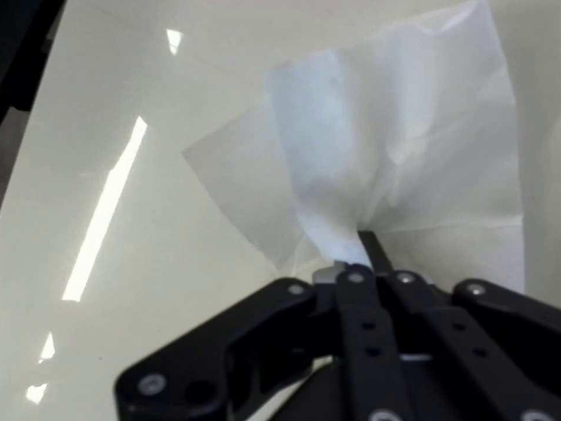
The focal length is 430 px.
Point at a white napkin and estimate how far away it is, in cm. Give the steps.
Pixel: (373, 148)
Opposite edges: (190, 164), (516, 144)
Size in pixels = √((516 - 190)² + (164 - 144)²) = 327 px
Physical size ≈ 13.1 cm
Distance = focal length × physical size / size in pixels = 430 × 13.1 / 327 = 17.2 cm
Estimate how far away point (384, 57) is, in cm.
16.0
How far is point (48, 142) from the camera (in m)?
0.207
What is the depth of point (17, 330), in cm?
23.2
